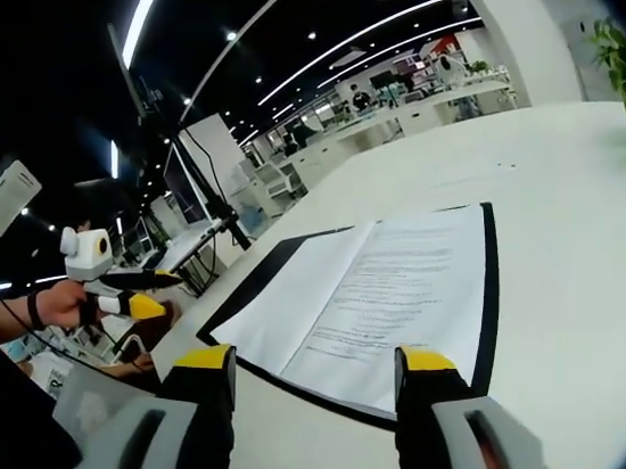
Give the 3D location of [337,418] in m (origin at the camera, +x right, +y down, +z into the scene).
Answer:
(0.022, 0.158, 0.163)

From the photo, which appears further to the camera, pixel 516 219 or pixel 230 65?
pixel 230 65

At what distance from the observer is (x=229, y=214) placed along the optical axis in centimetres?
75.3

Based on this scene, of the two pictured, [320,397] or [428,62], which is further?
[428,62]

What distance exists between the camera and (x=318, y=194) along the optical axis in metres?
0.860

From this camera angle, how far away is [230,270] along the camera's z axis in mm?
653

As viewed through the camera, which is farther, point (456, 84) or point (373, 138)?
point (373, 138)

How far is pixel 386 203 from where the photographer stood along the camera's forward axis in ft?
1.596

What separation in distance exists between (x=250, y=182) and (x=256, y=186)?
0.447 feet

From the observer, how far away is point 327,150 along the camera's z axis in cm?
268.0

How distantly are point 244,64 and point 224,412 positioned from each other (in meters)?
5.035

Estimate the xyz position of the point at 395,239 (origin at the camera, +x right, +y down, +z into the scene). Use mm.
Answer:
(120, 7, 337)

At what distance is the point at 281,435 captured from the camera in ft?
0.546

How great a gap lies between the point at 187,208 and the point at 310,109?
218.69 inches

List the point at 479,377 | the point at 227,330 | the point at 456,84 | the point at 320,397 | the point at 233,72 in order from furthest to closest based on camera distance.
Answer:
the point at 233,72, the point at 456,84, the point at 227,330, the point at 320,397, the point at 479,377

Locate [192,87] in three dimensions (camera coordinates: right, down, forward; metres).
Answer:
(-2.021, -2.542, 3.170)

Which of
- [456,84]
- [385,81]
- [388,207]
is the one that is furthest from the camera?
[385,81]

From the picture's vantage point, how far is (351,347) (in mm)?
217

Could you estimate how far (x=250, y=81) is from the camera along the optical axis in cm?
426.5

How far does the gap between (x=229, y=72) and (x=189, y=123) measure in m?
1.393

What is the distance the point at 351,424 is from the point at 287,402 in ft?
0.254

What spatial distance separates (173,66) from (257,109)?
9.263 ft

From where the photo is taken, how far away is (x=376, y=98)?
5.011 m
